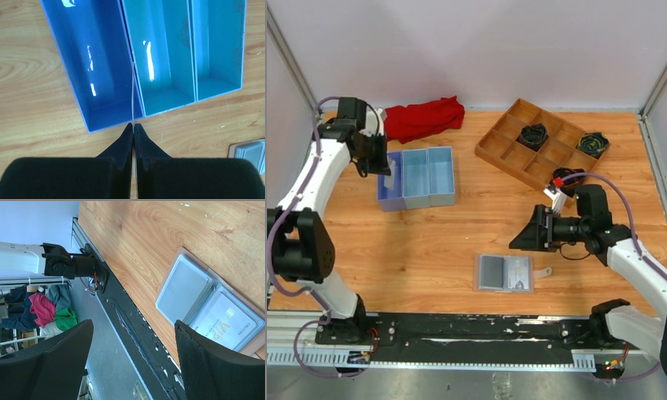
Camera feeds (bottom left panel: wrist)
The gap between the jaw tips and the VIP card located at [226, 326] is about 118 millimetres.
